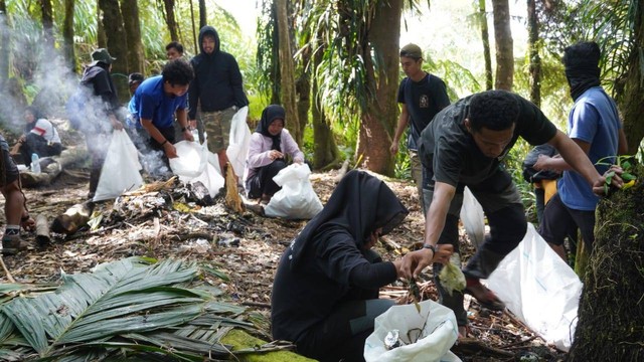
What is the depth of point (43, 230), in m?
5.164
